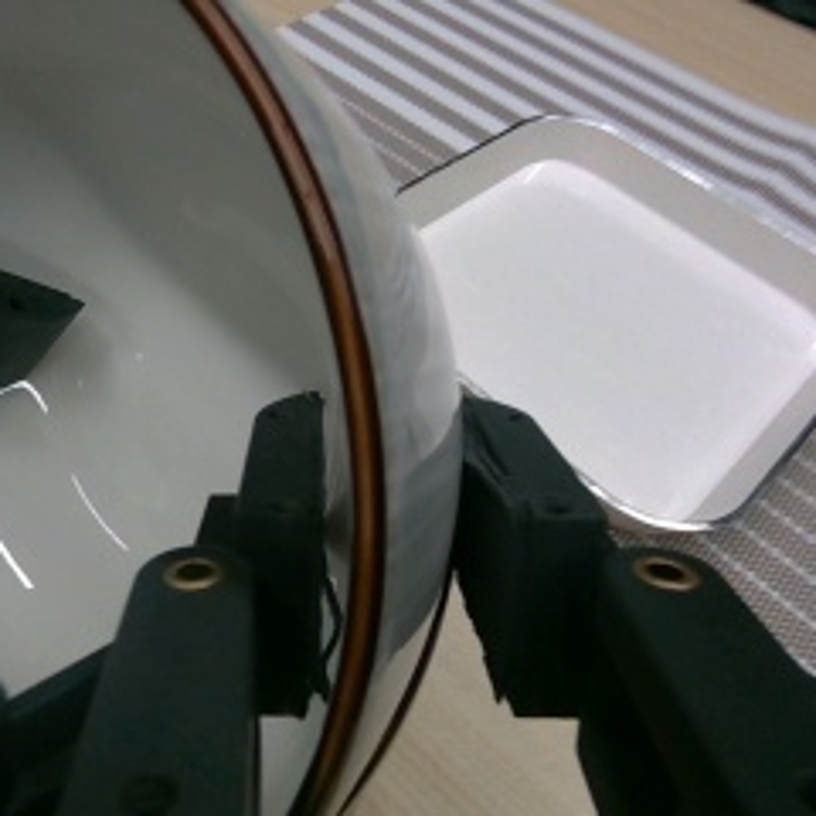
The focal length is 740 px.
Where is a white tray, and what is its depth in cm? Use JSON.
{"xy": [657, 324], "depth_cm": 26.1}
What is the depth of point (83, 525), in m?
0.161
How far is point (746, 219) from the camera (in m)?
0.279
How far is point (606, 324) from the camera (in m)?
0.259
